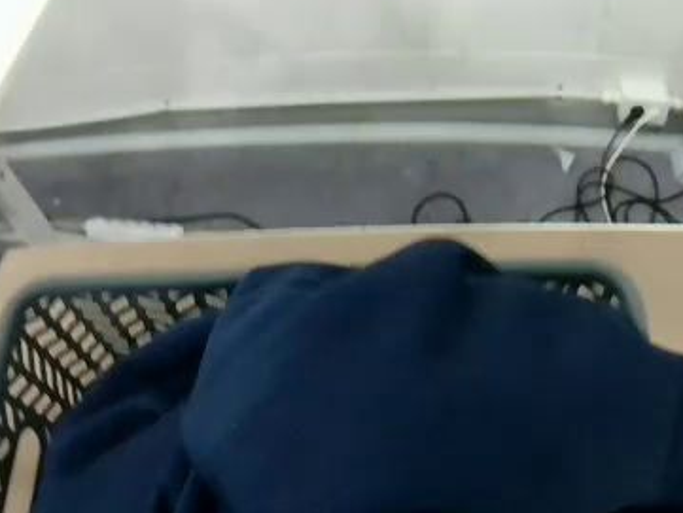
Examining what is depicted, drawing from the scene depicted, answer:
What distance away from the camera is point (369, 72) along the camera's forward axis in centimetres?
160.2

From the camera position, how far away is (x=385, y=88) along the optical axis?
1.642 m

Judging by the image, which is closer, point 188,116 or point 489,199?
point 489,199

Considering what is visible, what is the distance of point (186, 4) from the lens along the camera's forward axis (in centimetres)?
144.9

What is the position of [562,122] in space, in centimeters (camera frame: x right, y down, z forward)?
(55.6, -34.2, 164.6)

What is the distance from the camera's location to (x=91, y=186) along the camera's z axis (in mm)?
1749

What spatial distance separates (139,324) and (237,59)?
4.456ft

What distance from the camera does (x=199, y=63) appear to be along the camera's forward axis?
63.29 inches

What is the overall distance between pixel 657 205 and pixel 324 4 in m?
0.883

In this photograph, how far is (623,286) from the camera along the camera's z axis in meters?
0.283

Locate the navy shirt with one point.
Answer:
[449, 428]

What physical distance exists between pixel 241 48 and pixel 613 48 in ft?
2.819

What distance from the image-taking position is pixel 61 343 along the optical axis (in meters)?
0.340

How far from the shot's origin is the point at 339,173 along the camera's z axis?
1.673 meters

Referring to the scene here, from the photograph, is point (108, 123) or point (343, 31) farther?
point (108, 123)

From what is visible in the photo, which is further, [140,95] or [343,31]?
[140,95]

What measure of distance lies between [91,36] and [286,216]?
65.0 cm

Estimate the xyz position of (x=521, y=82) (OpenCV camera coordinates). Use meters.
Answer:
(0.433, -0.420, 1.578)
